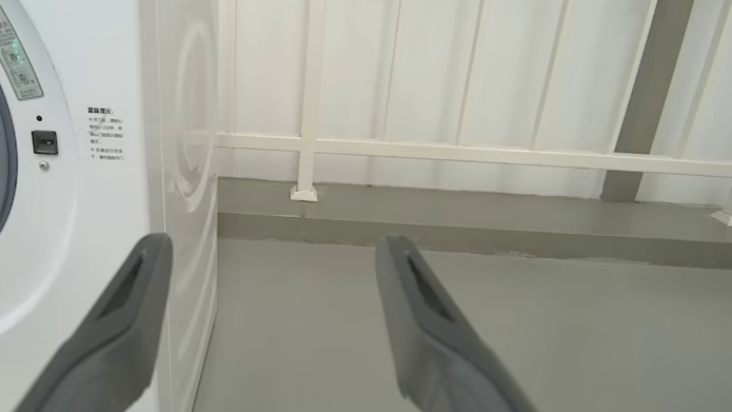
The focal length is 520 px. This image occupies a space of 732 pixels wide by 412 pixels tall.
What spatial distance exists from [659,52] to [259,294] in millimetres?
1036

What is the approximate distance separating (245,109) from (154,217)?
884 mm

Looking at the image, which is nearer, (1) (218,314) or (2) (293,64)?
(1) (218,314)

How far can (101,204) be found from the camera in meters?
0.41

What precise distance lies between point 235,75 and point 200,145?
0.64 m

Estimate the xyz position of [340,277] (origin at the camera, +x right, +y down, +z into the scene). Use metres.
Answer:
(-0.059, 0.152, 1.118)

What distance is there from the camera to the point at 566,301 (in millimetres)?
1151

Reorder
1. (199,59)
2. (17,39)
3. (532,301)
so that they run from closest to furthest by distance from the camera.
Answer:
(17,39) → (199,59) → (532,301)

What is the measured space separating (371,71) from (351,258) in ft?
1.58

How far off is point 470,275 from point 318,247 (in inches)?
13.31

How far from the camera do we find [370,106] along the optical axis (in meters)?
1.36

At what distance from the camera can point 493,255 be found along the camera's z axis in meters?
1.32

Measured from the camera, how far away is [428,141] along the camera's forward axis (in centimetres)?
141.9

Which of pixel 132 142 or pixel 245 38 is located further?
pixel 245 38

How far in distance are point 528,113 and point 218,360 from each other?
981mm

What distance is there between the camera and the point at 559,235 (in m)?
1.36

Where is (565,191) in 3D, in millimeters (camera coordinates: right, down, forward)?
(529, -44, 1547)

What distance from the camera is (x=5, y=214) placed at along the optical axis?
0.42 m

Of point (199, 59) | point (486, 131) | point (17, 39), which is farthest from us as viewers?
point (486, 131)

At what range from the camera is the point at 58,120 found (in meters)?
0.39

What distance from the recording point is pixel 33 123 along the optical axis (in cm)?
39.3

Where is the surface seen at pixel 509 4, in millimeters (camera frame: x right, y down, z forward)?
(333, -478, 1278)

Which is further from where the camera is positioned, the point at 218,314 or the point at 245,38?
the point at 245,38
